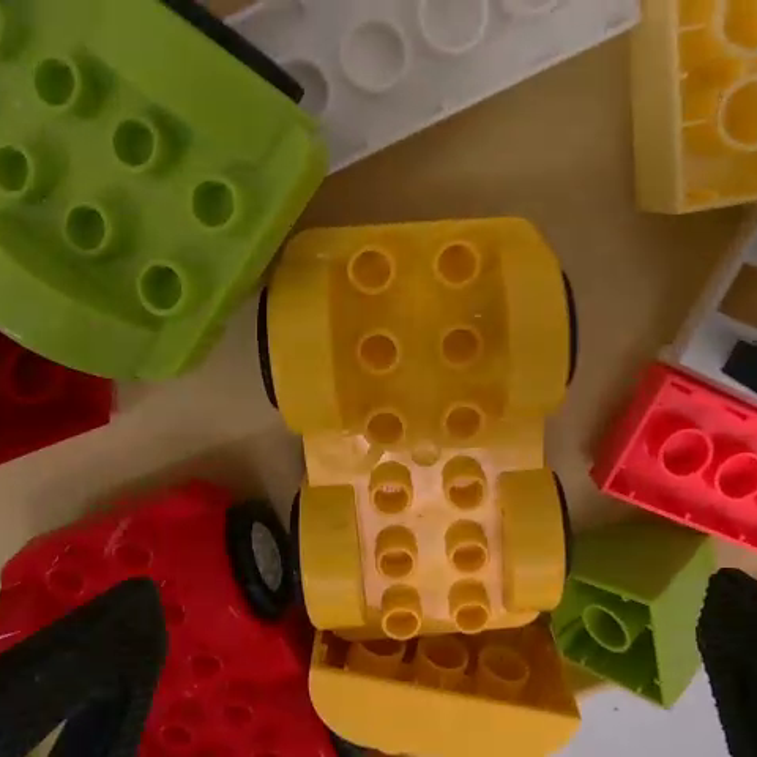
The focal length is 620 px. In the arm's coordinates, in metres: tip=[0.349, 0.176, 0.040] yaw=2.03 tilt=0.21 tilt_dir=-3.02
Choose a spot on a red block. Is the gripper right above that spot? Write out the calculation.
Red block: pixel (737, 464)
Spot straight below the gripper: (420, 492)
Gap right in the image ≈ 0.079 m
Gap up in the image ≈ 0.000 m
Image right, in the arm's axes = (cos(yaw), sin(yaw)) = (cos(2.03), sin(2.03)) = (-0.443, 0.896)
Image up, in the arm's axes = (-sin(yaw), cos(yaw)) = (-0.896, -0.443)
Move = gap right × image right + gap up × image up = 0.079 × (-0.443, 0.896) + 0.000 × (-0.896, -0.443) = (-0.035, 0.071) m
Goal = tip + move = (0.349, 0.176) + (-0.035, 0.071) = (0.314, 0.247) m
Length of the move = √((-0.035)² + 0.071²) = 0.079 m
Lined up (within 0.02 m)? 0.079 ≥ 0.02, so no
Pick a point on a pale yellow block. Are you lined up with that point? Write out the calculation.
Pale yellow block: pixel (742, 103)
Spot straight below the gripper: (420, 492)
Gap right in the image ≈ 0.063 m
Gap up in the image ≈ 0.080 m
Image right, in the arm's axes = (cos(yaw), sin(yaw)) = (cos(2.03), sin(2.03)) = (-0.443, 0.896)
Image up, in the arm's axes = (-sin(yaw), cos(yaw)) = (-0.896, -0.443)
Move = gap right × image right + gap up × image up = 0.063 × (-0.443, 0.896) + 0.080 × (-0.896, -0.443) = (-0.100, 0.021) m
Goal = tip + move = (0.349, 0.176) + (-0.100, 0.021) = (0.249, 0.197) m
Length of the move = √((-0.100)² + 0.021²) = 0.102 m
Lined up (within 0.02 m)? 0.102 ≥ 0.02, so no
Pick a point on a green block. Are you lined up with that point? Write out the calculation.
Green block: pixel (631, 606)
Spot straight below the gripper: (420, 492)
Gap right in the image ≈ 0.051 m
Gap up in the image ≈ -0.032 m
Image right, in the arm's axes = (cos(yaw), sin(yaw)) = (cos(2.03), sin(2.03)) = (-0.443, 0.896)
Image up, in the arm's axes = (-sin(yaw), cos(yaw)) = (-0.896, -0.443)
Move = gap right × image right + gap up × image up = 0.051 × (-0.443, 0.896) + (-0.032) × (-0.896, -0.443) = (0.006, 0.060) m
Goal = tip + move = (0.349, 0.176) + (0.006, 0.060) = (0.355, 0.236) m
Length of the move = √(0.006² + 0.060²) = 0.060 m
Lined up (within 0.02 m)? 0.060 ≥ 0.02, so no
